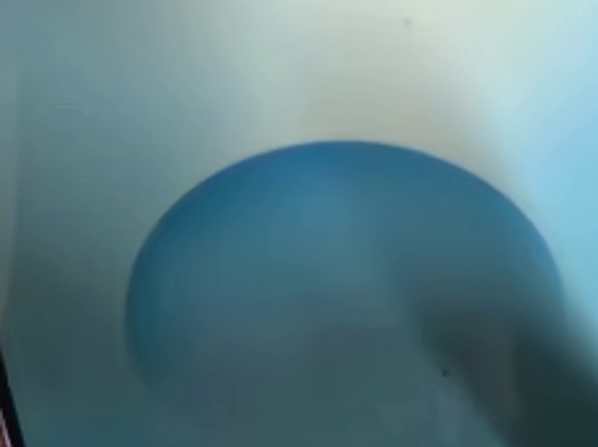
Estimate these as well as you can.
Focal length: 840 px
**Question:** Camera-to-spot at (283, 352) range? Answer in a sentence.
**Answer:** Relative to the camera, the spot at (283, 352) sits at a depth of 8.7 cm.

**Question:** Are the camera and the spot at (363, 81) more than 3 cm apart?
**Answer:** Yes

**Question:** Quick one: depth of the spot at (76, 205)? Answer in a sentence.
**Answer:** The estimated depth of the spot at (76, 205) from the camera is 8.0 cm.

